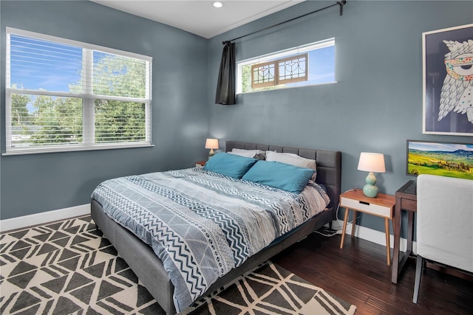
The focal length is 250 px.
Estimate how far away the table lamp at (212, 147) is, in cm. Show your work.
Opposite edges: (209, 138), (209, 158)
Real size ≈ 35.0 cm
Size in the image = 158 − 138 = 20 px
Depth = focal length × real size ÷ size in the image = 250 × 35.0 ÷ 20 = 437.5 cm
